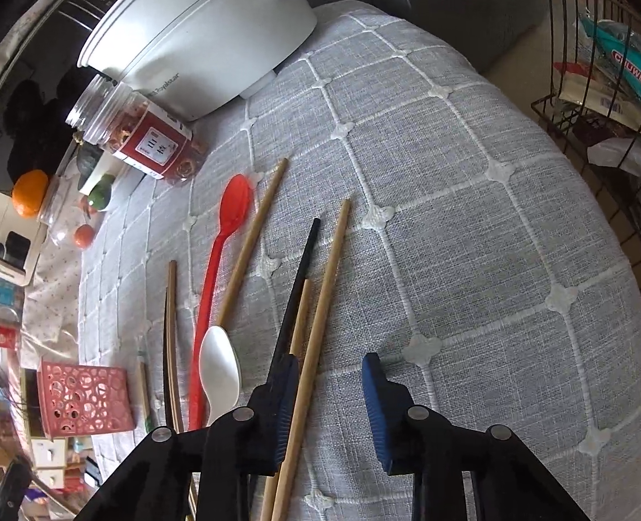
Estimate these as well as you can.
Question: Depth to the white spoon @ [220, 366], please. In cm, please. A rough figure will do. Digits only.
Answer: 15

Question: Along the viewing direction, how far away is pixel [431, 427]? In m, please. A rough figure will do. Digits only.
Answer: 0.06

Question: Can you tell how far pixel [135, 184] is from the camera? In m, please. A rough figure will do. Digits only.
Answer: 0.30

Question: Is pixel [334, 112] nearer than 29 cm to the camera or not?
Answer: yes

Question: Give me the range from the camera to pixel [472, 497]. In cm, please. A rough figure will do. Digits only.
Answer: 8

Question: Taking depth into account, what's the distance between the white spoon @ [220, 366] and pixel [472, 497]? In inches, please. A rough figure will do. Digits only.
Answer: 6

